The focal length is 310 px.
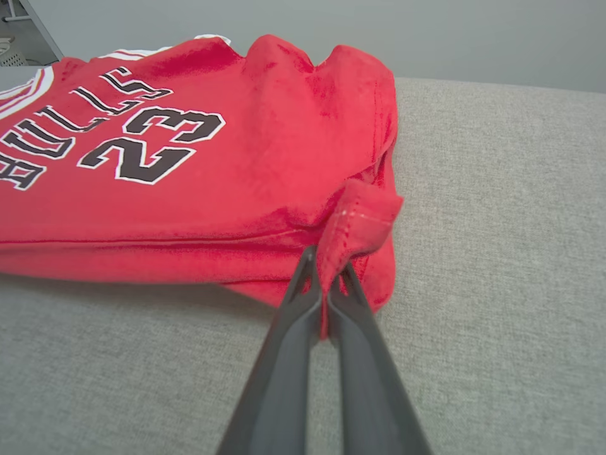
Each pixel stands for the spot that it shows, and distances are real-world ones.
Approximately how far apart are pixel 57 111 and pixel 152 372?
25.0 centimetres

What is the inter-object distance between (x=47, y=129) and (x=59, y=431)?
0.226 meters

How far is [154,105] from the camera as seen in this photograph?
0.871 ft

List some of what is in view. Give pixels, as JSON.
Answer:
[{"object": "red hem", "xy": [358, 214]}]

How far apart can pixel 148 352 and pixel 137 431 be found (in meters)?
0.031

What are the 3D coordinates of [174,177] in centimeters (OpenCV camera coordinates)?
(-8.1, -3.2, 19.6)

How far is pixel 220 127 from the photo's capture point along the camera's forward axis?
0.228 m

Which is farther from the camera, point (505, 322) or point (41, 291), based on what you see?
point (41, 291)

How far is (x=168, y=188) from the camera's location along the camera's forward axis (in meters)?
0.189

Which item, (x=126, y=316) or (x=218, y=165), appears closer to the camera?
(x=126, y=316)

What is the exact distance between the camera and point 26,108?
274 mm

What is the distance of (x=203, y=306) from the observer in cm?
15.3

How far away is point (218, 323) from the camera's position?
0.147 metres

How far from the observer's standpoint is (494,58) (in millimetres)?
410

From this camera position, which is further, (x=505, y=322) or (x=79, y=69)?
(x=79, y=69)

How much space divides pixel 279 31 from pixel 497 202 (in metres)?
0.457

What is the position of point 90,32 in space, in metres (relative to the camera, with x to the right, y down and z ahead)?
(-0.433, -0.397, 0.619)

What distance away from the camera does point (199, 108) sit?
25.4 cm
